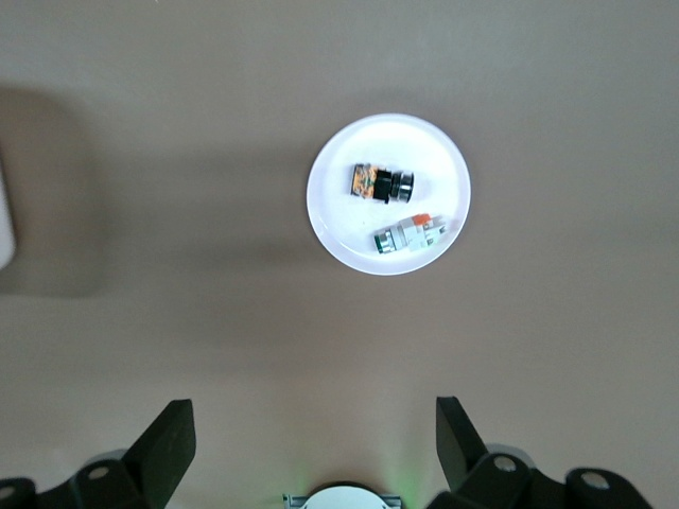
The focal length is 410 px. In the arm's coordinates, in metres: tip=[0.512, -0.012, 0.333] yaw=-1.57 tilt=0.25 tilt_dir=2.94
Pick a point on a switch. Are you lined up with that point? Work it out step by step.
Switch: pixel (412, 234)
Spot straight below the gripper: (344, 205)
Offset right in the picture ≈ 0.077 m
Offset up in the picture ≈ -0.027 m
Picture right, in the arm's axes = (cos(yaw), sin(yaw)) = (cos(-1.57), sin(-1.57)) = (0.001, -1.000)
Picture up, in the arm's axes = (-sin(yaw), cos(yaw)) = (1.000, 0.001)
Move = offset right × picture right + offset up × picture up = 0.077 × (0.001, -1.000) + (-0.027) × (1.000, 0.001) = (-0.027, -0.077) m
Goal = tip + move = (0.512, -0.012) + (-0.027, -0.077) = (0.485, -0.089) m
Distance to move = √((-0.027)² + (-0.077)²) = 0.082 m
Lined up (within 0.02 m)? 0.082 ≥ 0.02, so no
